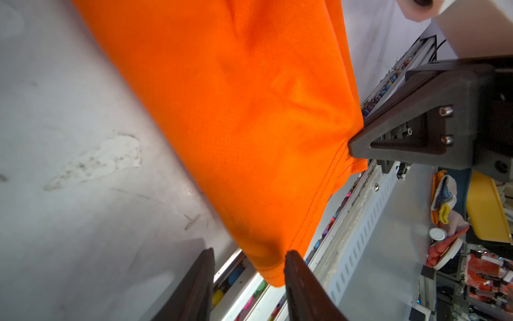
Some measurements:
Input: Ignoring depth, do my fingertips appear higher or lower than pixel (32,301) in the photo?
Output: higher
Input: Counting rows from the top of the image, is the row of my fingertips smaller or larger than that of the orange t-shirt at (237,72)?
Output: larger
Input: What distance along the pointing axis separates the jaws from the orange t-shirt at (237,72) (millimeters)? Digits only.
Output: 27
